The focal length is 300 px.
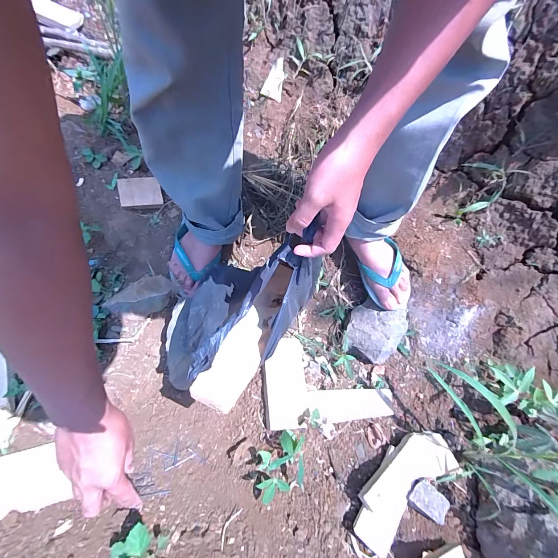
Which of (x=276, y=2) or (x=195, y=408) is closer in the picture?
(x=195, y=408)

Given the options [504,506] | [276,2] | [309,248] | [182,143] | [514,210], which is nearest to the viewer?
[309,248]

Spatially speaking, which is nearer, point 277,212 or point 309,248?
point 309,248

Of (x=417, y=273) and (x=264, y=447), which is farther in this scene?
(x=417, y=273)

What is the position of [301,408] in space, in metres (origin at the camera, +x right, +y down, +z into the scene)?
(0.041, 0.234, 0.541)

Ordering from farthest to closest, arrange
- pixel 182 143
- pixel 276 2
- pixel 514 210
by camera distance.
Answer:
pixel 276 2
pixel 514 210
pixel 182 143

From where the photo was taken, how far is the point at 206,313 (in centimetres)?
43.0

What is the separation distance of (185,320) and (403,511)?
0.508 metres

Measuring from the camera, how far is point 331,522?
0.488 m

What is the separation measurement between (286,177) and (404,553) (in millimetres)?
773

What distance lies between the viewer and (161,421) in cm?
50.1

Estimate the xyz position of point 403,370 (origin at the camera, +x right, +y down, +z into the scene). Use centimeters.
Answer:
(27.2, 19.9, 65.3)

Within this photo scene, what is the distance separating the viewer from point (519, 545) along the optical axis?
444 mm

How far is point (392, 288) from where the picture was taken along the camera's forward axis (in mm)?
625

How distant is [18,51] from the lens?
0.154 meters

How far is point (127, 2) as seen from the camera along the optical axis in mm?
292

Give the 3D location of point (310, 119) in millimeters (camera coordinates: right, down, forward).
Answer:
(83, -422, 791)

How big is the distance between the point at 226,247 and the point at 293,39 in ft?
2.043

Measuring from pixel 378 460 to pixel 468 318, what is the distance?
36.9 cm

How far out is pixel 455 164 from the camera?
0.716 metres

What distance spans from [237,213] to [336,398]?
43.3 centimetres

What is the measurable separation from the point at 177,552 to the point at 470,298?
0.707 meters

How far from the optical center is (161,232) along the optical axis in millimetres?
707
